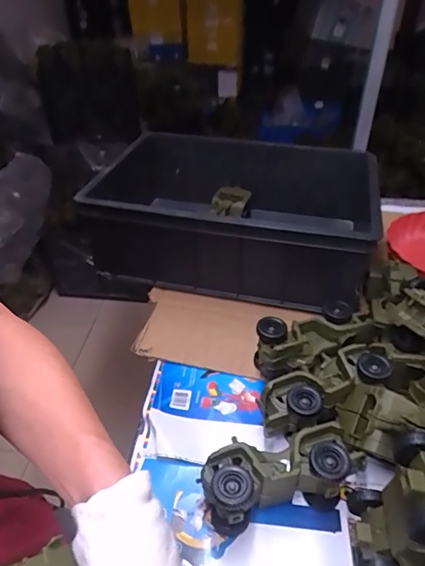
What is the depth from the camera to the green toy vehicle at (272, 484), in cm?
51.7
